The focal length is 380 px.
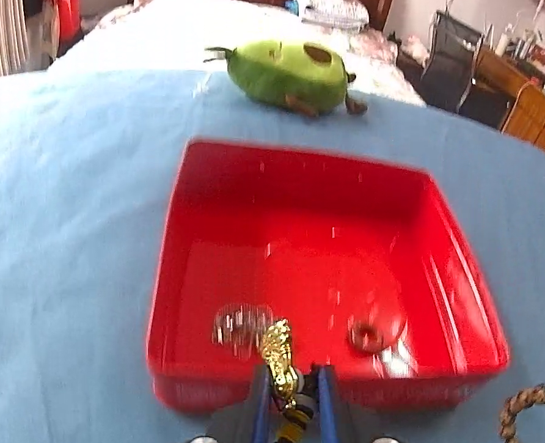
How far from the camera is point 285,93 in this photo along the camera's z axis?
1.649 ft

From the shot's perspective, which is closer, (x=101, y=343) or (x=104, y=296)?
(x=101, y=343)

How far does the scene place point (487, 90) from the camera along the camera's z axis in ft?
6.154

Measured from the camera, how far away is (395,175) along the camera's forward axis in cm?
35.8

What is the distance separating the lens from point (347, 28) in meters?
2.039

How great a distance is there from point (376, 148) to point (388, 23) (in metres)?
2.480

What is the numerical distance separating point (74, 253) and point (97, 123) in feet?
0.753

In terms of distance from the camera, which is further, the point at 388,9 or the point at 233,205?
the point at 388,9

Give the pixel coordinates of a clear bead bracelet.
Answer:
(242,325)

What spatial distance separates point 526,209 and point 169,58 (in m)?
1.413

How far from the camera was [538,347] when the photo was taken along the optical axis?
0.988 feet

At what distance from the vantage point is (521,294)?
351 millimetres

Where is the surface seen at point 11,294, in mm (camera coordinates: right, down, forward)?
(-217, 50, 254)

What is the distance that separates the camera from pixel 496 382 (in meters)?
0.266

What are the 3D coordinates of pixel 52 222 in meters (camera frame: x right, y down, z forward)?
(-0.209, -0.008, 0.316)

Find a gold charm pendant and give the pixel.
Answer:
[278,357]

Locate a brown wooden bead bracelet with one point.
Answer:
(519, 436)

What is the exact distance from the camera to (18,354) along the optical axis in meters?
0.220

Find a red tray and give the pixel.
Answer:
[225,179]

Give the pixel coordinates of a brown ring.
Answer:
(367, 337)

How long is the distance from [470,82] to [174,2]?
5.807ft

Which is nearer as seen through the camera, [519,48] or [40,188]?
[40,188]

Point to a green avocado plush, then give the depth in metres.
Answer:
(286, 73), 0.487 metres
